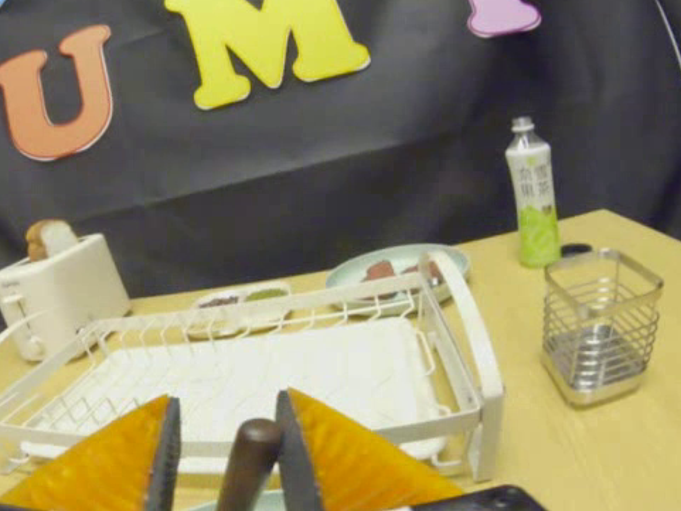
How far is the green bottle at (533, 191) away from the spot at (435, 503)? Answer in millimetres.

The distance is about 541 millimetres.

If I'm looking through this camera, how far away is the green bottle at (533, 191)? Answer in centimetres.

Depth: 55.1 centimetres.

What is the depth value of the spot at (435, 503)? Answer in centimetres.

Roughly 8.4 centimetres.

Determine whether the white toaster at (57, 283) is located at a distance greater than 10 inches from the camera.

Yes

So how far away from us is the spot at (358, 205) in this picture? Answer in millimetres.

Approximately 851 millimetres.

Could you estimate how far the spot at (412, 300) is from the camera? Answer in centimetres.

It's 52.5 centimetres away.

